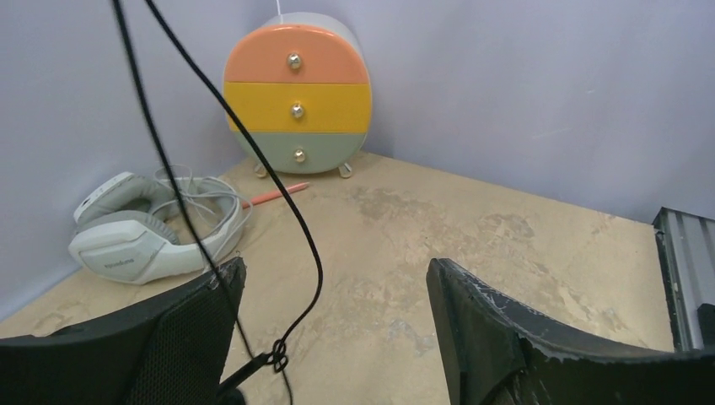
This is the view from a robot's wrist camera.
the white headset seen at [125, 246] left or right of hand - Left
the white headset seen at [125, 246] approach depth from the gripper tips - 165mm
